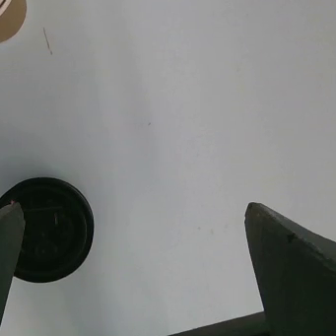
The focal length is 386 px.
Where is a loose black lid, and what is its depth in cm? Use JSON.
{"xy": [49, 228], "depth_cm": 35.0}
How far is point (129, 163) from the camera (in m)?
0.38
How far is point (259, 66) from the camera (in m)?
0.37
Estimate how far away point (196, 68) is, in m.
0.37
